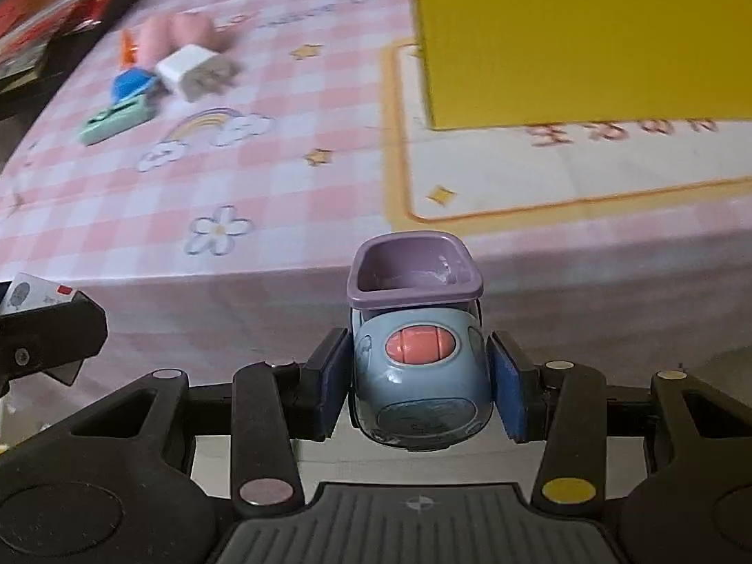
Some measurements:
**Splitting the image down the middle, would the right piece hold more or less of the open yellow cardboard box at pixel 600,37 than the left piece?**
more

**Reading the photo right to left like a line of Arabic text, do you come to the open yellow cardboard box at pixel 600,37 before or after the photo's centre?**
before

